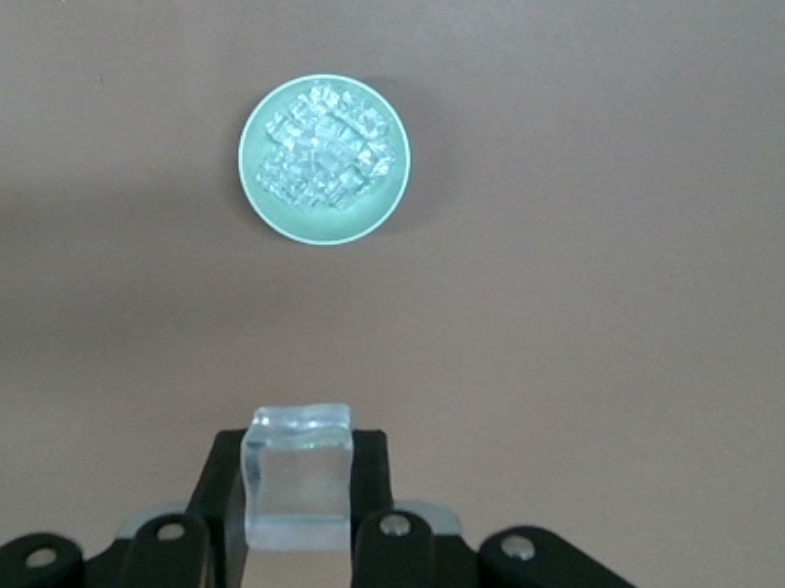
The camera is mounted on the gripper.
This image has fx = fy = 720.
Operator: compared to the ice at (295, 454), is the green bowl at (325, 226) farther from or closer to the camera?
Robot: farther
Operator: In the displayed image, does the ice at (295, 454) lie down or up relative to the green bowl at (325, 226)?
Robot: down
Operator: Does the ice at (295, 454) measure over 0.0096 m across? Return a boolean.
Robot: true
